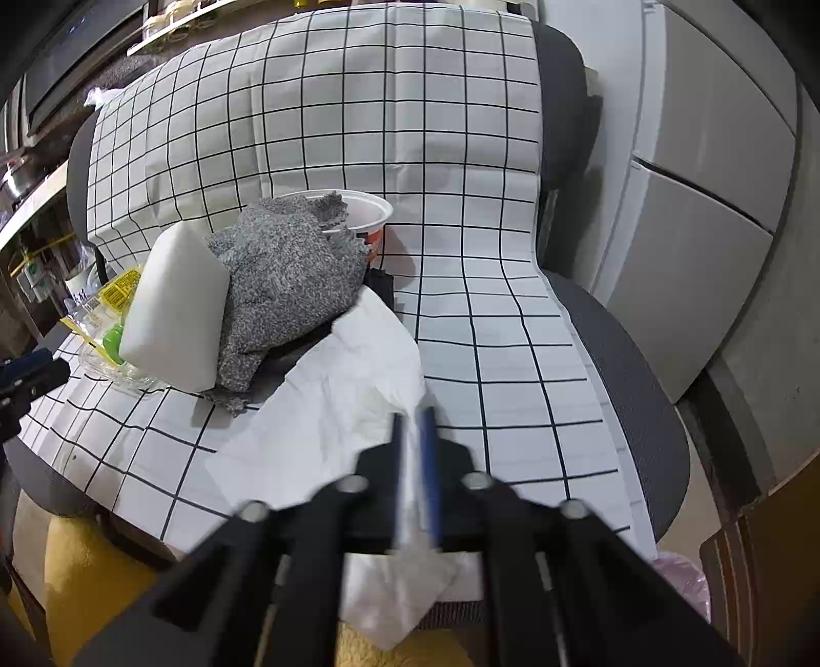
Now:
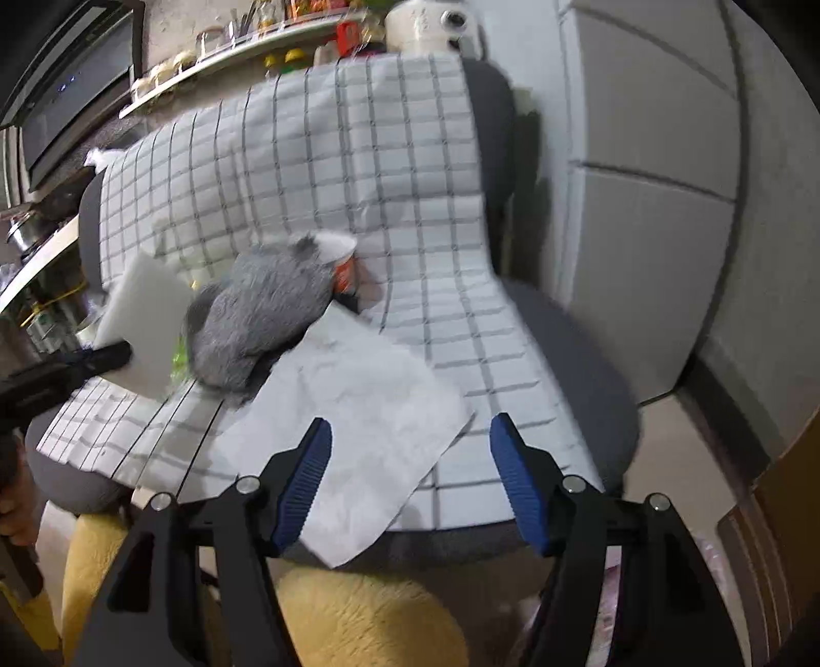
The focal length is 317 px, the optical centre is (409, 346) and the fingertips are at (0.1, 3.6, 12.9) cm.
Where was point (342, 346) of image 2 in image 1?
[376, 353]
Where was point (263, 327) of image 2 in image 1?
[273, 312]
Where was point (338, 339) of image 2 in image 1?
[371, 342]
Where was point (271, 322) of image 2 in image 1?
[285, 307]
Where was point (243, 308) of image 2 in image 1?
[246, 283]
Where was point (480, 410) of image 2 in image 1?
[537, 451]
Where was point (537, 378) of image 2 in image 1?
[601, 415]
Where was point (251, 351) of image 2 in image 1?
[257, 345]
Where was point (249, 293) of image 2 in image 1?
[256, 263]
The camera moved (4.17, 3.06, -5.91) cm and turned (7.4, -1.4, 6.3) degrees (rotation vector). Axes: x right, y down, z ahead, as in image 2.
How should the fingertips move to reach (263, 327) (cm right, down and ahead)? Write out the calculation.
In image 1: (273, 312)
Lens distortion: small
With the camera's turn undone = (273, 312) rotated by (-7.4, 1.4, -6.3) degrees = (282, 368)
Disparity in y = 368 − 327 = 41 px
Pixels from centre = 368 − 346 = 22 px
Depth = (focal length × move down − pixels from centre × move ahead) ÷ disparity = (317 × 3.06 − 22 × (-5.91)) ÷ 41 = (970.02 − (-130.02)) ÷ 41 = 1100.04 ÷ 41 = 26.8 cm
Right of the camera ≈ -13.4 cm
Down from the camera ≈ -1.8 cm
Offset = (right, down, depth) − fingertips = (-13.4, -1.8, 26.8) − (0.1, 3.6, 12.9) = (-13.5, -5.4, 13.9) cm
Between the fingers? no
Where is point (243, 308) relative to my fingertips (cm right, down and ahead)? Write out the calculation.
In image 1: (246, 283)
Lens distortion: large, but it mostly cancels out here
With the camera's turn undone = (246, 283) rotated by (-7.4, 1.4, -6.3) degrees = (254, 342)
Disparity in y = 342 − 308 = 34 px
Pixels from centre = 342 − 346 = -4 px
Depth = (focal length × move down − pixels from centre × move ahead) ÷ disparity = (317 × 3.06 − (-4) × (-5.91)) ÷ 34 = (970.02 − 23.64) ÷ 34 = 946.38 ÷ 34 = 27.8 cm
Right of the camera ≈ -16.2 cm
Down from the camera ≈ -3.7 cm
Offset = (right, down, depth) − fingertips = (-16.2, -3.7, 27.8) − (0.1, 3.6, 12.9) = (-16.3, -7.3, 14.9) cm
Between the fingers? no
